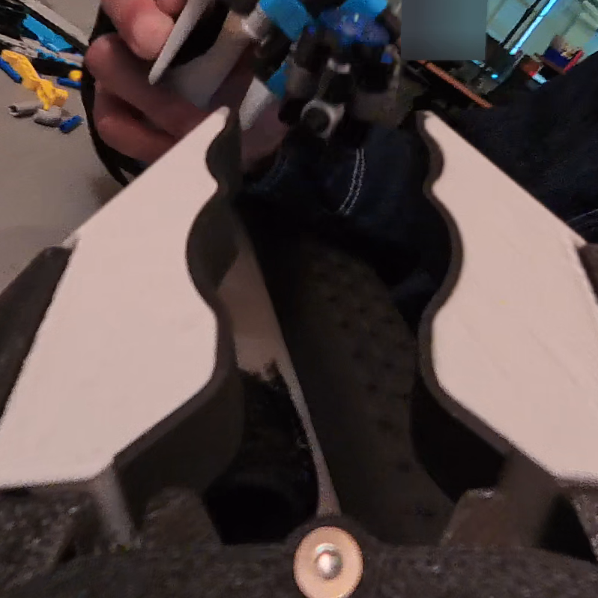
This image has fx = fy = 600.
Checking the brick assembly at (333, 54) against point (345, 171), the one with less depth is the brick assembly at (333, 54).
Measured from the camera, point (276, 502) is 10.1 inches away.
Looking at point (367, 425) and point (166, 514), what sits nearer the lens is point (166, 514).
In this image, the depth of point (118, 183) is roughly 12.6 inches.
